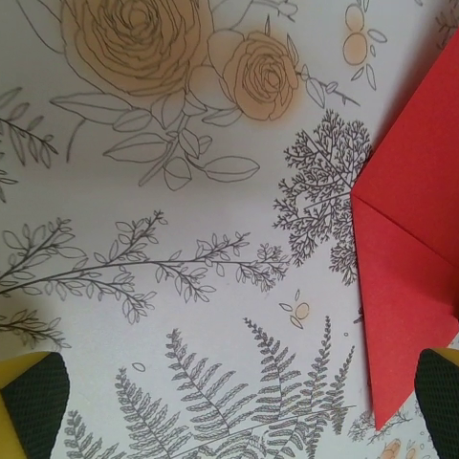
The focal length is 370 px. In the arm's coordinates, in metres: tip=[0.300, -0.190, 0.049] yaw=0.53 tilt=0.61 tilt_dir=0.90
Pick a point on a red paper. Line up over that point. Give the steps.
Red paper: at (444, 196)
Where the gripper would land: (181, 313)
Error right in the image ≈ 0.121 m
Error up in the image ≈ 0.029 m
Image right, in the arm's axes = (cos(yaw), sin(yaw)) = (cos(0.53), sin(0.53)) = (0.863, 0.506)
Image up, in the arm's axes = (-sin(yaw), cos(yaw)) = (-0.506, 0.863)
Move = error right · image right + error up · image up = 0.121 · (0.863, 0.506) + 0.029 · (-0.506, 0.863) = (0.090, 0.086) m
New position = tip + move = (0.300, -0.190) + (0.090, 0.086) = (0.390, -0.104) m
Distance to move = √(0.090² + 0.086²) = 0.124 m
Lined up to begin with (within 0.02 m)? 0.124 ≥ 0.02, so no
